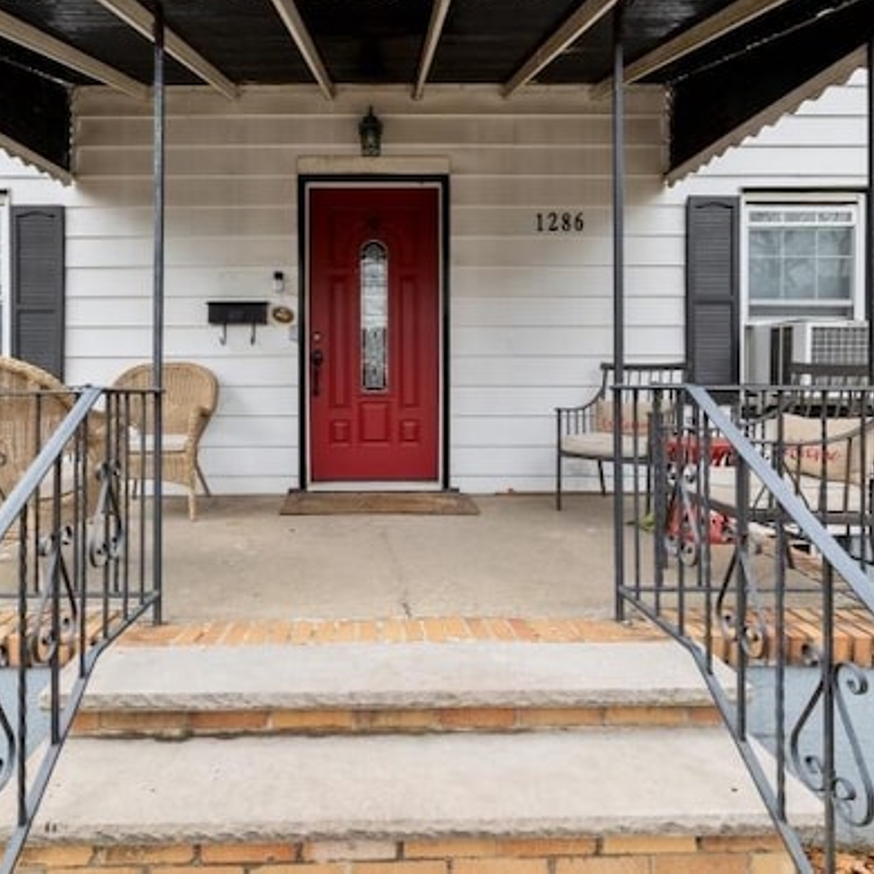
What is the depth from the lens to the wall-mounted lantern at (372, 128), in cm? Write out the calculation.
Opposite edges: (371, 106), (371, 157)
True size across the line of sight ≈ 33.2 cm
Size in the image = 157 - 106 = 51 px
Focal length ≈ 810 px
Depth = focal length * true size / size in the image = 810 * 33.2 / 51 = 527.3 cm
